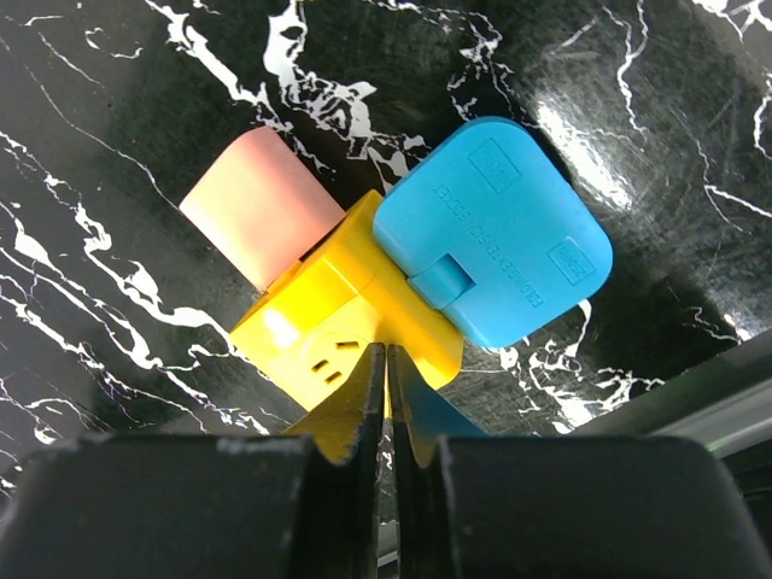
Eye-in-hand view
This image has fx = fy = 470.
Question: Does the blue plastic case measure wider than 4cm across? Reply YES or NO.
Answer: YES

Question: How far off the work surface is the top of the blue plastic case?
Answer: 4.5cm

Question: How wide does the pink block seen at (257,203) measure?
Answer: 4.1cm

